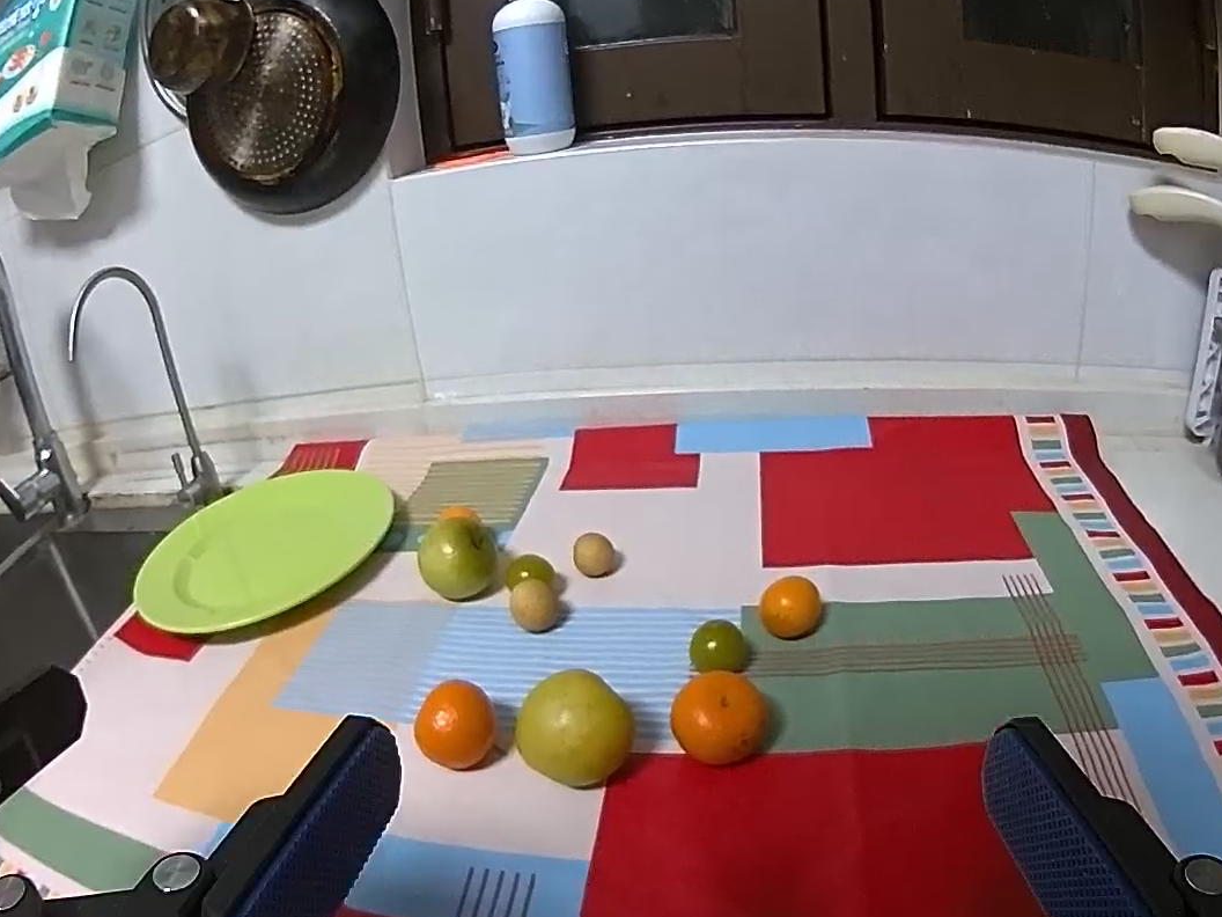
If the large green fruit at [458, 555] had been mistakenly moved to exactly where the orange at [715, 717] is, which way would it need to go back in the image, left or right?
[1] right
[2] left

2

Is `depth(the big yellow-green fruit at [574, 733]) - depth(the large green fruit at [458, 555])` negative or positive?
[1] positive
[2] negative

2

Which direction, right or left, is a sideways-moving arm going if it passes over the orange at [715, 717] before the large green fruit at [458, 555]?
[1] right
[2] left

2

